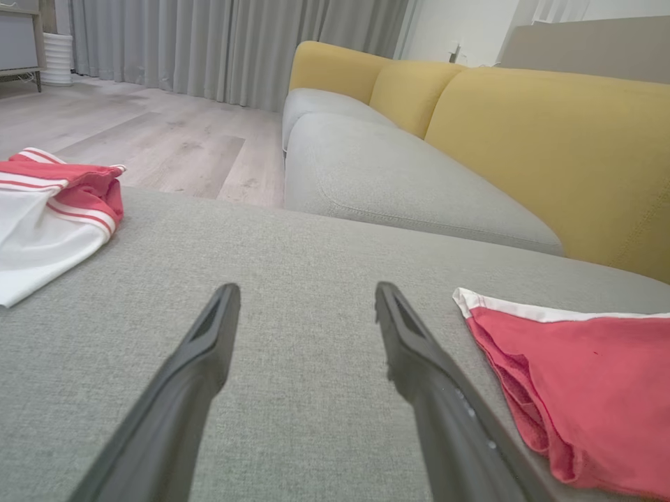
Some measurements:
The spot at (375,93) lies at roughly 256.7 centimeters from the camera.
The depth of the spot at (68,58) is 247.3 centimeters.
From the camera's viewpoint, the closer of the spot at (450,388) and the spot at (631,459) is the spot at (450,388).
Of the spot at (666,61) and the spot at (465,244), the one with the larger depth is the spot at (666,61).
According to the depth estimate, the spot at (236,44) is 321.7 centimeters from the camera.
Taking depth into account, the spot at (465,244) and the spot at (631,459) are 30.5 centimeters apart.
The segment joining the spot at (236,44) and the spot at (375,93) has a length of 160.6 centimeters.
